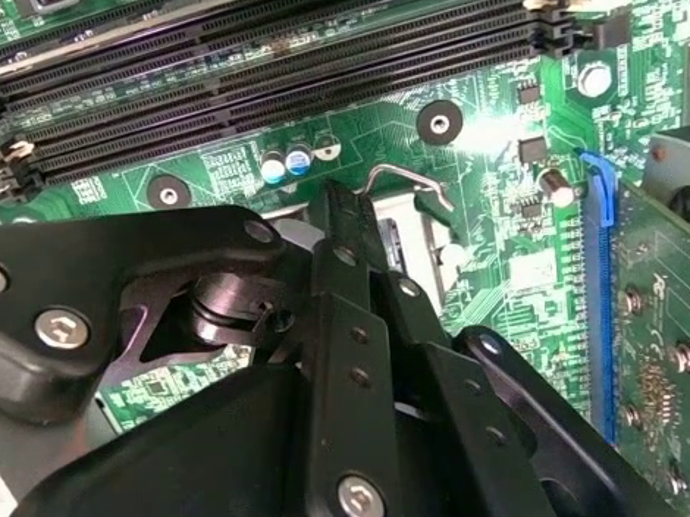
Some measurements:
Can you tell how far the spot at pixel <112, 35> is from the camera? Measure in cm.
~10.8 centimetres
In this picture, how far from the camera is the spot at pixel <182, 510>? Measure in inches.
~2.4 inches
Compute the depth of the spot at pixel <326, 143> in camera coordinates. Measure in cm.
~15.4 centimetres
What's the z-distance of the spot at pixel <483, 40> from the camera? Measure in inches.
~5.4 inches
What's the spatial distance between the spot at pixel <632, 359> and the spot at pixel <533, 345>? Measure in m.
~0.032 metres
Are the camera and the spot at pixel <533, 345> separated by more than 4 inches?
yes
